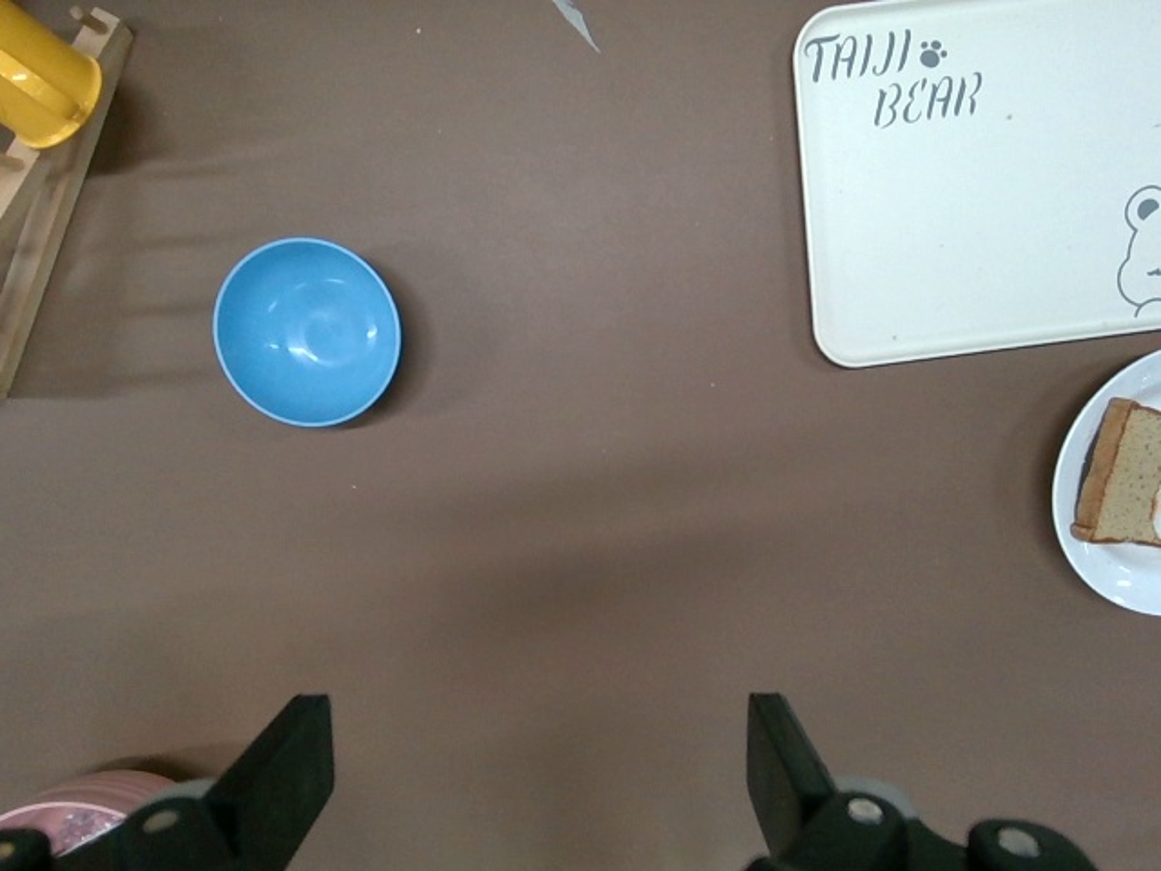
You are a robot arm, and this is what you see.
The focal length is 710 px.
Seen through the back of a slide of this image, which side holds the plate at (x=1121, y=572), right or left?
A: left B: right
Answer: A
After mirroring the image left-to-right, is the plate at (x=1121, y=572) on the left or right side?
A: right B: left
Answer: B
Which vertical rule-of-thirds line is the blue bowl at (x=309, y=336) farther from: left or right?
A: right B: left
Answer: A
